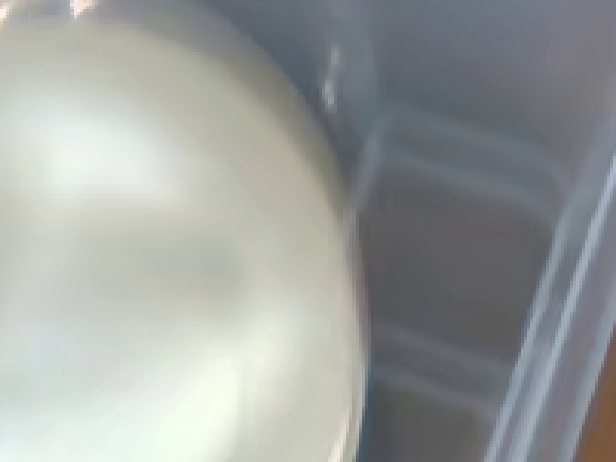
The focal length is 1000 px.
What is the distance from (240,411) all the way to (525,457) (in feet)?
0.309

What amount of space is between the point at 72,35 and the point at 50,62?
0.42 inches

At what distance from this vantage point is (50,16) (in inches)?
11.70

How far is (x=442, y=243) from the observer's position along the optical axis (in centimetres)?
33.3

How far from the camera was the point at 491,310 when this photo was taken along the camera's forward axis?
323 mm

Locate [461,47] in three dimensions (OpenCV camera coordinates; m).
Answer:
(0.042, -0.049, 0.269)

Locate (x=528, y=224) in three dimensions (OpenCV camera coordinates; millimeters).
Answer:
(73, -2, 324)

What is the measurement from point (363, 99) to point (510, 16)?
0.224 feet

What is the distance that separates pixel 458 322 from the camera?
32.2cm

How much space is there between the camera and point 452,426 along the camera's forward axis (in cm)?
30.7

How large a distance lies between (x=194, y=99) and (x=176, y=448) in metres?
0.097

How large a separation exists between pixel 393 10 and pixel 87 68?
8.6cm

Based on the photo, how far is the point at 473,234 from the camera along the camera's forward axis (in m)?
0.331

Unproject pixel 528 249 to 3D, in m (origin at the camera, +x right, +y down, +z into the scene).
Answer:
(0.074, 0.006, 0.326)

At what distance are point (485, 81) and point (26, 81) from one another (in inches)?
5.09

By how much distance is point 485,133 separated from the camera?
0.299m

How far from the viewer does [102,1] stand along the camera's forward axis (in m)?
0.300

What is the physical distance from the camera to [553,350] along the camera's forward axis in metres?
0.213
